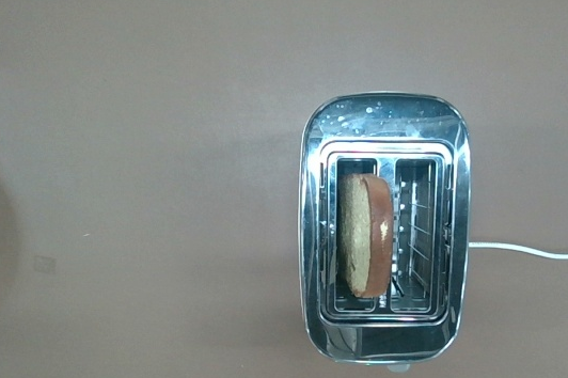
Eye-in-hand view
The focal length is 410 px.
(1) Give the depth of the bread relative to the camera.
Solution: 336 mm.
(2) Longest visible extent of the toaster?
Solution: 247 mm.
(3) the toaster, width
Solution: 153 mm.
